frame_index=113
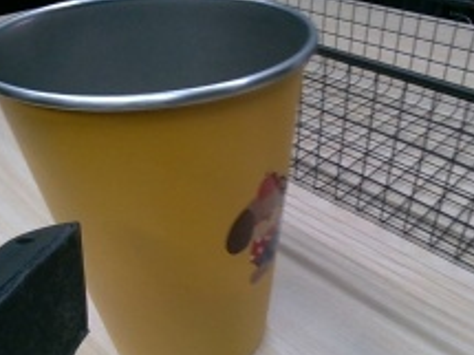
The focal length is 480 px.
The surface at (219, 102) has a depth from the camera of 3.9 inches.
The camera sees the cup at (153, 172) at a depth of 4.2 inches.
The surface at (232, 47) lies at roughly 6.2 inches from the camera.
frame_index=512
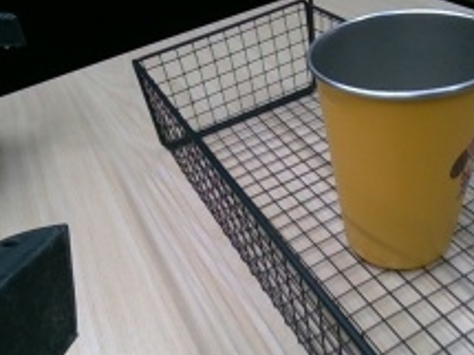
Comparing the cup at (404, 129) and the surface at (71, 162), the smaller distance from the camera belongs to the cup at (404, 129).
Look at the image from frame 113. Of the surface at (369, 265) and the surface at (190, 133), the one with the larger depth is the surface at (369, 265).
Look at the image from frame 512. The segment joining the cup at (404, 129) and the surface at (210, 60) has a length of 14.2 inches.
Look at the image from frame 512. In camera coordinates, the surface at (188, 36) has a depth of 22.9 inches.
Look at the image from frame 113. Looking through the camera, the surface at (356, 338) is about 7.0 inches away.
